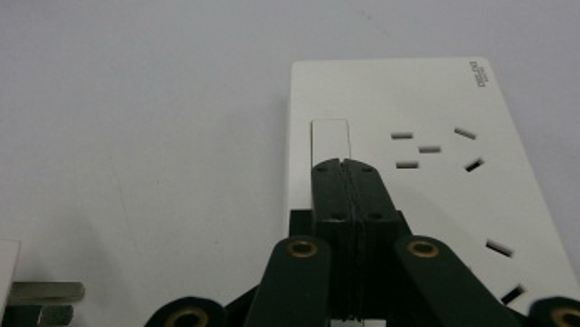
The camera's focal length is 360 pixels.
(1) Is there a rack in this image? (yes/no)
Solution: no
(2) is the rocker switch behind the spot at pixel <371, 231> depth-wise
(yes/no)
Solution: yes
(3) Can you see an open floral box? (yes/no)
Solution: no
